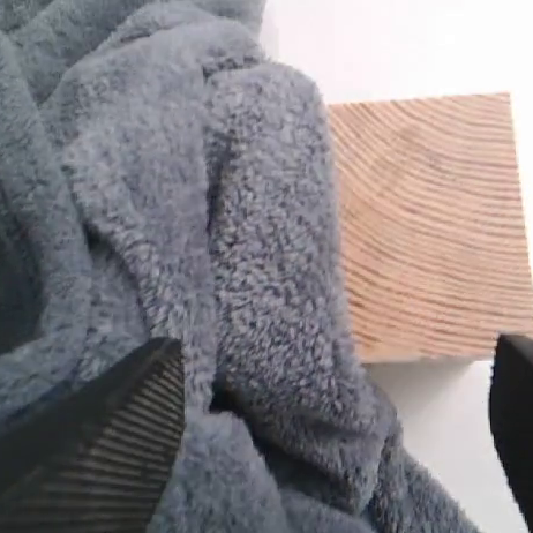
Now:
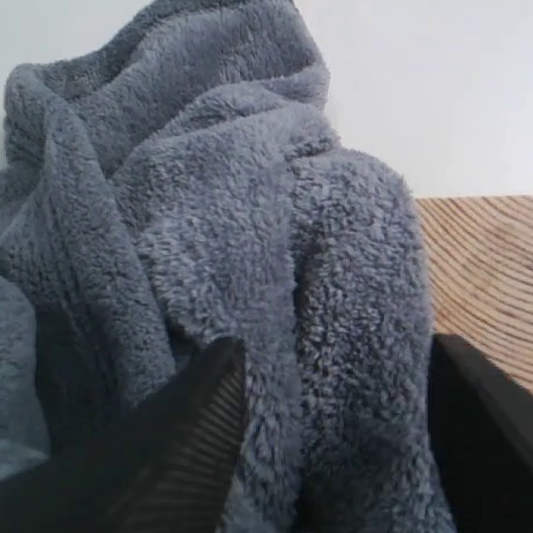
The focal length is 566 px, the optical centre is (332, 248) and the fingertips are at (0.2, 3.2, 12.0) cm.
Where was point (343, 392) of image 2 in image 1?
[251, 285]
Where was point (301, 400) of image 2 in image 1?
[214, 294]
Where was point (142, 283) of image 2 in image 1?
[62, 190]
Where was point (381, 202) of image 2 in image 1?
[291, 106]
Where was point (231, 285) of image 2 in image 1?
[140, 185]
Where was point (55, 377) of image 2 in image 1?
out of view
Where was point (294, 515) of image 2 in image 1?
[210, 395]
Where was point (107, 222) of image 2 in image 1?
[29, 134]
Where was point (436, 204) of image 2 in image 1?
[348, 109]
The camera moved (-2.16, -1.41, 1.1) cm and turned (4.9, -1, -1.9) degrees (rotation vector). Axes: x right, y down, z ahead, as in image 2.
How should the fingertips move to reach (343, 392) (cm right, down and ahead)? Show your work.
In image 1: (251, 285)
Lens distortion: small
Corrected for the turn = (251, 285) rotated by (-4.9, 1, 1.9) degrees = (258, 331)
Parallax in x = 258 - 343 = -85 px
Pixels from centre = 258 - 332 = -74 px
Depth = (focal length · move right - pixels from centre · move ahead) / parallax = (566 · (-2.16) - (-74) · 1.1) / (-85) = (-1222.56 - (-81.4)) / (-85) = -1141.16 / (-85) = 13.4 cm
Right of the camera = (x - centre x) · depth / focal length = (343 - 332) · 13.4 / 566 = 0.3 cm
Down from the camera = (y - centre y) · depth / focal length = (392 - 248) · 13.4 / 566 = 3.4 cm
Offset = (right, down, depth) - fingertips = (0.3, 3.4, 13.4) - (0.2, 3.2, 12.0) = (0.1, 0.2, 1.4) cm
Between the fingers? maybe
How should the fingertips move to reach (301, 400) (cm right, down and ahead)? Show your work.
In image 1: (214, 294)
Lens distortion: small
Corrected for the turn = (214, 294) rotated by (-4.9, 1, 1.9) degrees = (221, 339)
Parallax in x = 221 - 301 = -80 px
Pixels from centre = 221 - 332 = -111 px
Depth = (focal length · move right - pixels from centre · move ahead) / parallax = (566 · (-2.16) - (-111) · 1.1) / (-80) = (-1222.56 - (-122.1)) / (-80) = -1100.46 / (-80) = 13.8 cm
Right of the camera = (x - centre x) · depth / focal length = (301 - 332) · 13.8 / 566 = -0.8 cm
Down from the camera = (y - centre y) · depth / focal length = (400 - 248) · 13.8 / 566 = 3.7 cm
Offset = (right, down, depth) - fingertips = (-0.8, 3.7, 13.8) - (0.2, 3.2, 12.0) = (-1.0, 0.5, 1.8) cm
Between the fingers? no
